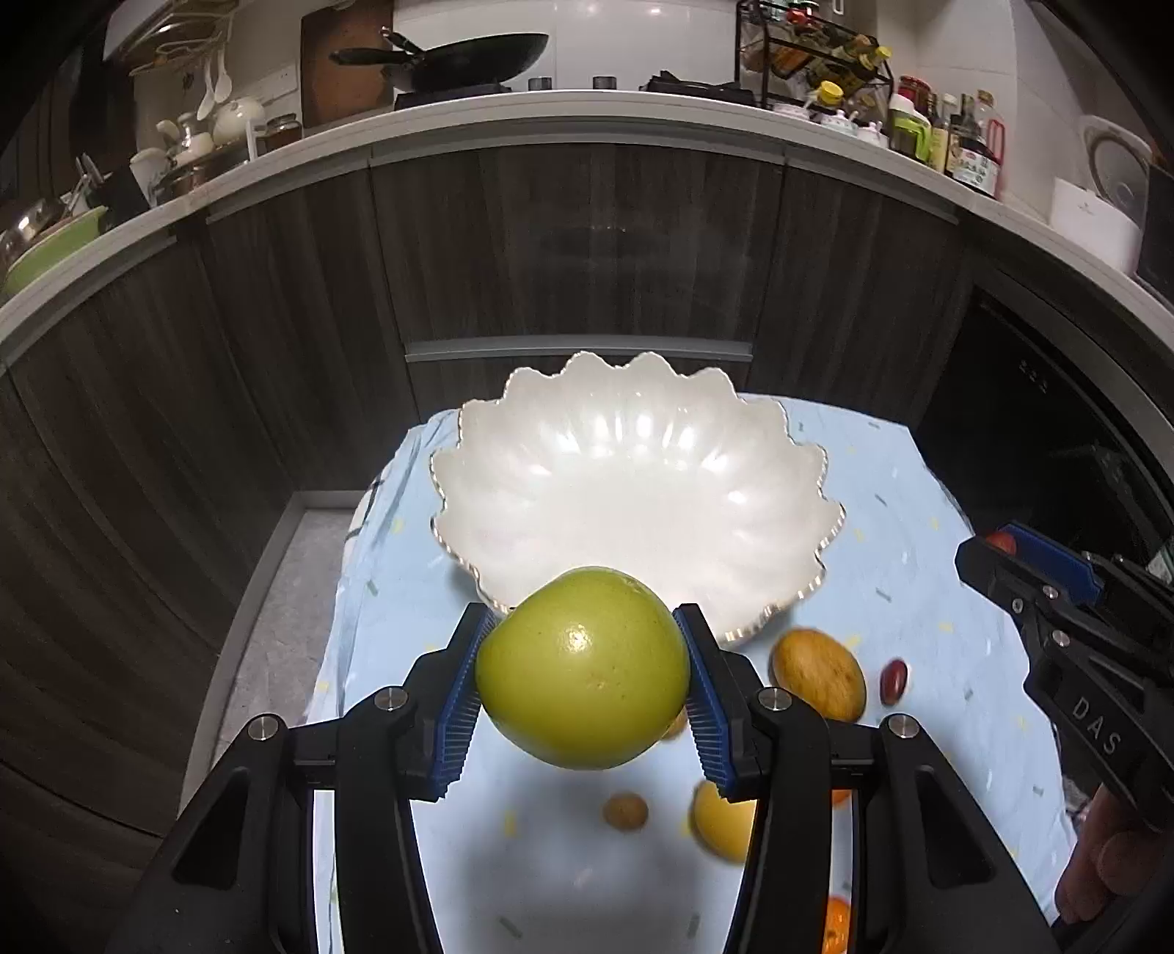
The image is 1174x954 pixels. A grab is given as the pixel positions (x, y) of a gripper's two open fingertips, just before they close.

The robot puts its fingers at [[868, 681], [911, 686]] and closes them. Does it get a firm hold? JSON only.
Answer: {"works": true}

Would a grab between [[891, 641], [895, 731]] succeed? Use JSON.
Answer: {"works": true}

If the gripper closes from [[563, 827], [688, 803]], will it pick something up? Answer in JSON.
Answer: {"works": true}

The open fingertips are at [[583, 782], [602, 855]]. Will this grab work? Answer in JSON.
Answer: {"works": false, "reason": "slips"}

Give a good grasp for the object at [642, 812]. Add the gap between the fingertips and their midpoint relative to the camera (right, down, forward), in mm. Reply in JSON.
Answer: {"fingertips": [[607, 779], [644, 842]], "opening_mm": 42, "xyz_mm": [24, 165, 197]}

